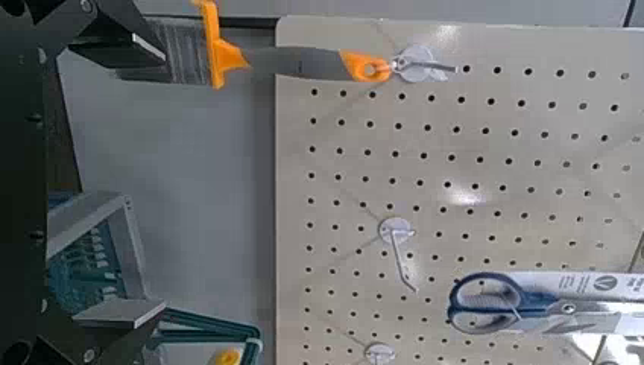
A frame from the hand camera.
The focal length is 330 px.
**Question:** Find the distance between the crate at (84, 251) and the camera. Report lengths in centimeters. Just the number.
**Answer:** 31.5

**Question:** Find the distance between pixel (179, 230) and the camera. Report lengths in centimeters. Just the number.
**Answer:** 42.3

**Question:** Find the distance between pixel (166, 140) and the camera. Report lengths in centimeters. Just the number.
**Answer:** 38.5

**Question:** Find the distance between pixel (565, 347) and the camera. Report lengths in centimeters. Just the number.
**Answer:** 40.0

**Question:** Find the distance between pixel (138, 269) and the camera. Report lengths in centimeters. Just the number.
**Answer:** 30.0

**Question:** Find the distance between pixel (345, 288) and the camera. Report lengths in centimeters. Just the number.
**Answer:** 39.6

